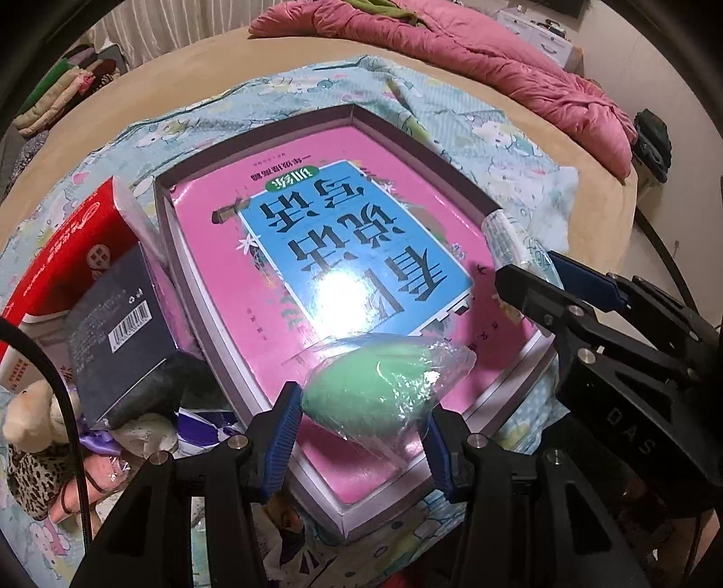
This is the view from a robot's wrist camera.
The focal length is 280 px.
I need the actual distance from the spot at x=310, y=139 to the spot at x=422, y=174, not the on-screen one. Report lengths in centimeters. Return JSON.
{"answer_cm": 12.0}
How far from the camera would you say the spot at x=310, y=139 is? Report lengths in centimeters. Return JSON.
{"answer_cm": 24.1}
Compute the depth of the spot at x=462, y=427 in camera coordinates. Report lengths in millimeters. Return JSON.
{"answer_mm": 83}
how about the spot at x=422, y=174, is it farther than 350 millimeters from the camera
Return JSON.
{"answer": false}
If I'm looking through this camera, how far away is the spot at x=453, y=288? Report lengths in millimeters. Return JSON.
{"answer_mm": 186}
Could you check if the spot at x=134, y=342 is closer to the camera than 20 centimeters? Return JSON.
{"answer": true}
